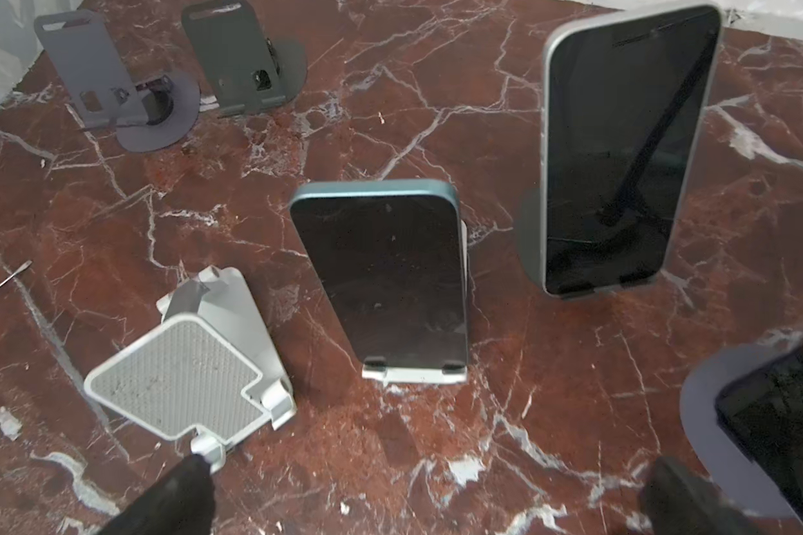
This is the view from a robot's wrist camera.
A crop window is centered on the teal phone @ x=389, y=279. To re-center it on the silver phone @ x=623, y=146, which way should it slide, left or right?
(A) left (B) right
B
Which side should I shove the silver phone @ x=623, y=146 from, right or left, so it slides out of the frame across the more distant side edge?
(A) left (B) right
B
